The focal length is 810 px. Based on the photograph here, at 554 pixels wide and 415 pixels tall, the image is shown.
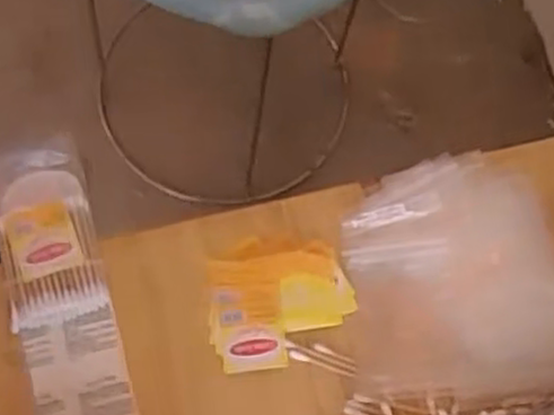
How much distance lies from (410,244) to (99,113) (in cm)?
65.0

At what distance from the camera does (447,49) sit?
43.94 inches

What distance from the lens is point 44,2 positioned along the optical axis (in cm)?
107.2

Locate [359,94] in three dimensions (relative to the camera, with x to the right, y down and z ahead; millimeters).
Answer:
(111, -153, 1103)

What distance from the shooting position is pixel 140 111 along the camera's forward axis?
1158mm

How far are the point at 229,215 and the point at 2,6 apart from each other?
27.74 inches

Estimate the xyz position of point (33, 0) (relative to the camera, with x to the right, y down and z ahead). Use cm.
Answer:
(-32.9, -27.9, 107.6)

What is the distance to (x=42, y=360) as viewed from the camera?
0.49 m

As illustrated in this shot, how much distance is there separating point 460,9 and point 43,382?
2.811 ft

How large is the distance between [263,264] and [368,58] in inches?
25.39

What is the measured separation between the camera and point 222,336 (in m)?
0.50

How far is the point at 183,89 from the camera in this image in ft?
3.71

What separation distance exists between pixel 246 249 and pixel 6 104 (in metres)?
0.67

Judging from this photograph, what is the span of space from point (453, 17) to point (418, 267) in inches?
28.02

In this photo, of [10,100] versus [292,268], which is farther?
[10,100]

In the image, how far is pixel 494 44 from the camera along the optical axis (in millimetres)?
1119

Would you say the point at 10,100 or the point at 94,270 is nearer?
the point at 94,270

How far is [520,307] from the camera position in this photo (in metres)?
0.50

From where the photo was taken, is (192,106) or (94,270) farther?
(192,106)

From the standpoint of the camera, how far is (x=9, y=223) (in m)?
0.50

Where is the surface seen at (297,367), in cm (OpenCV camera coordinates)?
(1.2, 9.8, 49.9)
